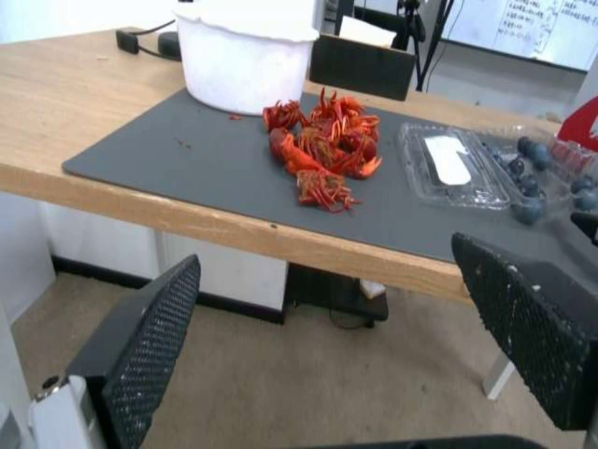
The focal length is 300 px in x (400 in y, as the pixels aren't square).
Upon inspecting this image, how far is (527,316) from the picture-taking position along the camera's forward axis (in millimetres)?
77

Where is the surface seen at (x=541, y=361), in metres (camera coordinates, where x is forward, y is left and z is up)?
(0.074, -0.060, -0.025)

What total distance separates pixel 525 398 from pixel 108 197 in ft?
4.865

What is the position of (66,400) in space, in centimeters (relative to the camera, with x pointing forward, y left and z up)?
(6.4, 5.0, -2.8)

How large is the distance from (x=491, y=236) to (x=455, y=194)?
5.5 cm

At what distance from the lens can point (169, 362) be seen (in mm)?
95

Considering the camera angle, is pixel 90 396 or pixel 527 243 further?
pixel 527 243

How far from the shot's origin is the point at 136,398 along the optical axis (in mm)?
78

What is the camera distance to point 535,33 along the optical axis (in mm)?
2301

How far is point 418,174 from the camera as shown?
365 millimetres

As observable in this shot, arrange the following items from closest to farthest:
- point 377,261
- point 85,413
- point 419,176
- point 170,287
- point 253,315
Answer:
1. point 85,413
2. point 170,287
3. point 377,261
4. point 419,176
5. point 253,315

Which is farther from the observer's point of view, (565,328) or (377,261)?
(377,261)

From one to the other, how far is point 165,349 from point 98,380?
0.024 m

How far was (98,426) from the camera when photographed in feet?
0.227

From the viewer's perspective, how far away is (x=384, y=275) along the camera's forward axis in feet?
0.810

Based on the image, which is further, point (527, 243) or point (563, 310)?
point (527, 243)

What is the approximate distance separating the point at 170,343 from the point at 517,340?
0.102 metres

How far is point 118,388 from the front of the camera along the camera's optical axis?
0.233ft

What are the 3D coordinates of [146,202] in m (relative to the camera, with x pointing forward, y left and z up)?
(0.250, 0.127, 0.015)

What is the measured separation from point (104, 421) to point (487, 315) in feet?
0.358

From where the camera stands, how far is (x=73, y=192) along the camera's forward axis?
25.6cm

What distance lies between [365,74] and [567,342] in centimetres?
66.6

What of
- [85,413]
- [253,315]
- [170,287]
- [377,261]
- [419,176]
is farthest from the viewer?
[253,315]
